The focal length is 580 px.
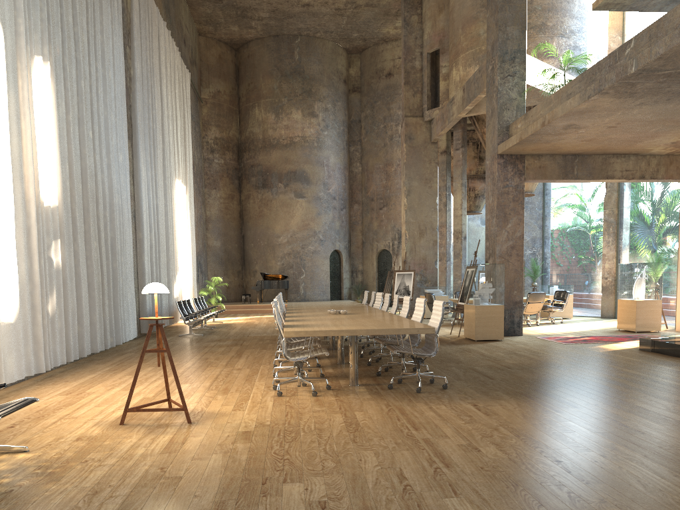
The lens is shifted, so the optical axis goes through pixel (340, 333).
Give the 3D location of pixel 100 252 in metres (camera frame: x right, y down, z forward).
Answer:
(-4.33, -1.47, 10.55)

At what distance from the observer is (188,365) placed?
9.00 m

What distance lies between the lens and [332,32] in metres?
24.4

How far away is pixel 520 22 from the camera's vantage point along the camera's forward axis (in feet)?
39.6

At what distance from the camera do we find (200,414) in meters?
5.66

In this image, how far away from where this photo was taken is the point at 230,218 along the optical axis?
1025 inches

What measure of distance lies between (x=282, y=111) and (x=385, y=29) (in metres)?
5.40

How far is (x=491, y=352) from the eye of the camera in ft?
32.5

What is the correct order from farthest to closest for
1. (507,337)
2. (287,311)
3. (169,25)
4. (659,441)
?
(169,25)
(507,337)
(287,311)
(659,441)

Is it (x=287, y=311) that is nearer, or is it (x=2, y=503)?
(x=2, y=503)

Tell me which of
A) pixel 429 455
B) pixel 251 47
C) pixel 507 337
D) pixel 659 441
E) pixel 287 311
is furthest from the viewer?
pixel 251 47

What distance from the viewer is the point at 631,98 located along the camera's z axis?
336 inches

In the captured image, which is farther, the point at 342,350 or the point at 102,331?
the point at 102,331

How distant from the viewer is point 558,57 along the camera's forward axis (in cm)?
1490

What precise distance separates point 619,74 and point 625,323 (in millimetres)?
6993

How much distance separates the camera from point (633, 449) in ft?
14.1

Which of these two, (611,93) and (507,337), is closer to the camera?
(611,93)

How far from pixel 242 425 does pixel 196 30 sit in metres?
23.3

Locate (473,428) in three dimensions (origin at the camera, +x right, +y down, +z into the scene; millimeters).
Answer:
(1141, 808, 4975)

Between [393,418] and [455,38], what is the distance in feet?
47.6

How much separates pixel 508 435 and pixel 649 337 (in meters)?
6.29

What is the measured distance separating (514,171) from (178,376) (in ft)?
27.5

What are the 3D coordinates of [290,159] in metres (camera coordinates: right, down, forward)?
(-2.12, -7.49, 25.00)
